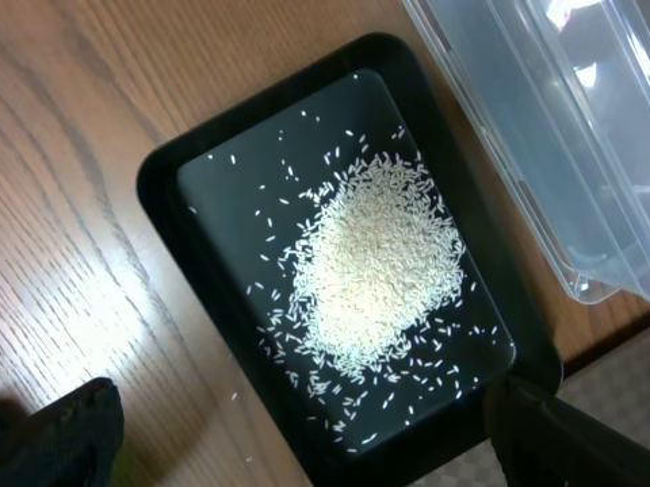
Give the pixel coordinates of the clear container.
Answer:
(569,123)

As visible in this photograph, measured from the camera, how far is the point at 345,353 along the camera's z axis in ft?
1.044

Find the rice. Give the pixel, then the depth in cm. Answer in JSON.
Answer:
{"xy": [378, 272], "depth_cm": 31.5}

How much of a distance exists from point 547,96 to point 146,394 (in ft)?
1.026

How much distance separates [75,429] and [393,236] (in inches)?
10.06

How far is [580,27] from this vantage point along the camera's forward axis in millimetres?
320

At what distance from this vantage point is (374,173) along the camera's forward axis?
307mm

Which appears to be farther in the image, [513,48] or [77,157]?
[77,157]

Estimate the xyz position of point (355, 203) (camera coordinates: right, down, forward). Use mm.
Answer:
(21, -28, 307)

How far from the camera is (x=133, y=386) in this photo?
301mm

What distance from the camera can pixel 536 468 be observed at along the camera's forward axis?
81 millimetres

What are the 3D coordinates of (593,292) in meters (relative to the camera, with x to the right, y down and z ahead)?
(0.204, 0.038, 0.343)

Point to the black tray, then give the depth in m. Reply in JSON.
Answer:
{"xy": [220, 218], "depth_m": 0.295}

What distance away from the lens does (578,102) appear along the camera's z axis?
0.729 ft

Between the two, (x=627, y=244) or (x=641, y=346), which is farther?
(x=641, y=346)

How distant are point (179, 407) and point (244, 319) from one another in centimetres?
8.0

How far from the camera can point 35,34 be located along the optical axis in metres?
0.268

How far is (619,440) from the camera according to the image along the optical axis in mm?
64

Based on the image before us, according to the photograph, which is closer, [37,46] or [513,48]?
[513,48]

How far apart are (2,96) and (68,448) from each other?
28.2 cm
